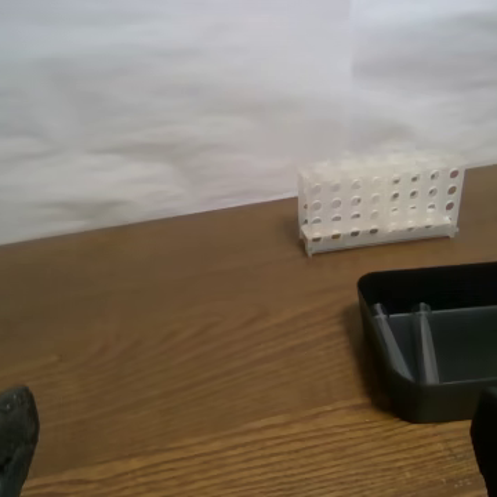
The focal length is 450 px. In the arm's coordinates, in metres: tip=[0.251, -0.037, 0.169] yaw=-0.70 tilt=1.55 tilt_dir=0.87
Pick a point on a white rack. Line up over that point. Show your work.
White rack: at (376, 200)
Going straight down, the gripper lands: below the picture
Gap right in the picture: about 0.115 m
Gap up in the picture: about 0.393 m
Picture right, in the arm's axes = (cos(yaw), sin(yaw)) = (cos(-0.70), sin(-0.70)) = (0.765, -0.644)
Picture up, in the arm's axes = (-sin(yaw), cos(yaw)) = (0.644, 0.765)
Move = gap right * picture right + gap up * picture up = 0.115 * (0.765, -0.644) + 0.393 * (0.644, 0.765) = (0.341, 0.227) m
Goal = tip + move = (0.251, -0.037) + (0.341, 0.227) = (0.592, 0.190) m
Distance to move = sqrt(0.341^2 + 0.227^2) = 0.410 m
Lined up already (within 0.02 m)? 0.410 >= 0.02, so no
